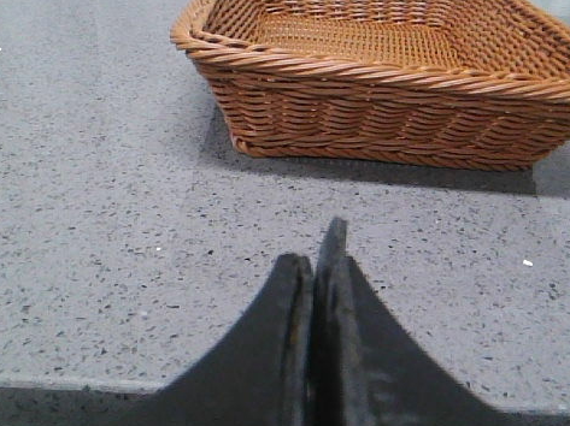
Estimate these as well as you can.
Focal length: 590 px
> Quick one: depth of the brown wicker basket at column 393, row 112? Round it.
29 cm
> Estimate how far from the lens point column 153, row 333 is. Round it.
21 cm
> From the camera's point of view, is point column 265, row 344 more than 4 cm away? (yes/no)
Yes
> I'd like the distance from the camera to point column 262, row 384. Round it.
7 cm
